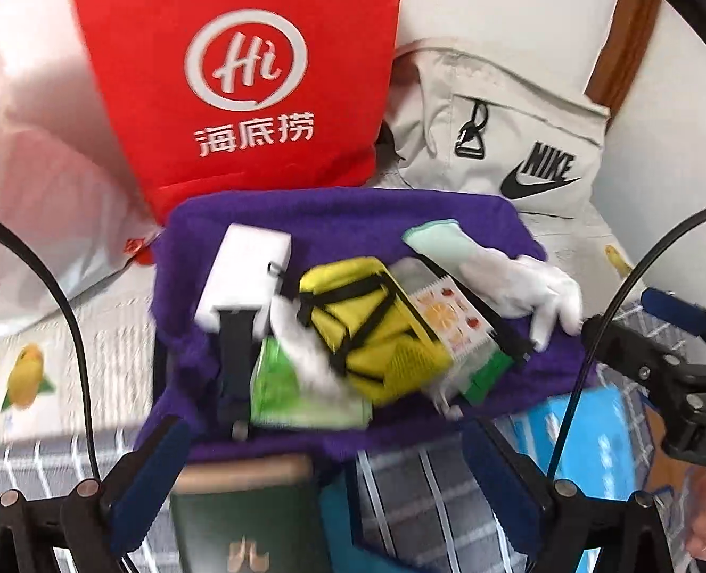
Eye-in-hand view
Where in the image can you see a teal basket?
I can't tell, because I don't see any teal basket.

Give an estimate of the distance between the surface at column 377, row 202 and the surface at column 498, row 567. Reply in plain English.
From the surface at column 377, row 202 to the surface at column 498, row 567 it is 13.0 inches.

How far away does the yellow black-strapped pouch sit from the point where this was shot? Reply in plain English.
The camera is separated from the yellow black-strapped pouch by 8.1 inches.

